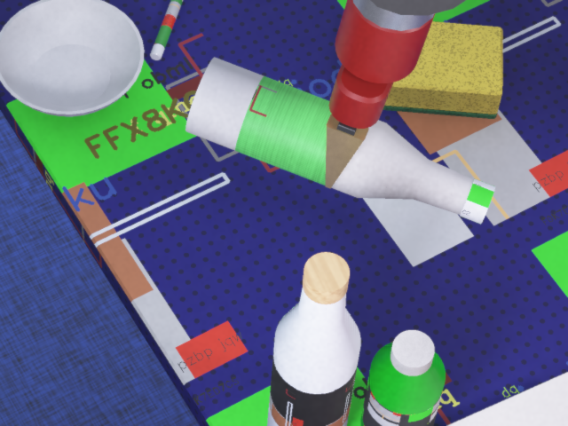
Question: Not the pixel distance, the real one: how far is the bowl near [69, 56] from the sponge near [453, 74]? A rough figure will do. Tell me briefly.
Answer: Close to 1 ft.

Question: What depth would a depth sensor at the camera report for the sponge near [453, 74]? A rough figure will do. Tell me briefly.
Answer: Maybe 5 ft.

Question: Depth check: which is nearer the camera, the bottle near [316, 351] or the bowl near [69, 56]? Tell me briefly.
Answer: The bottle, it seems.

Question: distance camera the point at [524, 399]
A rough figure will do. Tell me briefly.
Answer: It's roughly 4 ft from the lens.

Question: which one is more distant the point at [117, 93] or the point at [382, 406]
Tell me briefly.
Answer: The point at [117, 93].

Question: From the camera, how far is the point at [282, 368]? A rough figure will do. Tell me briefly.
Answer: Approximately 4 ft.

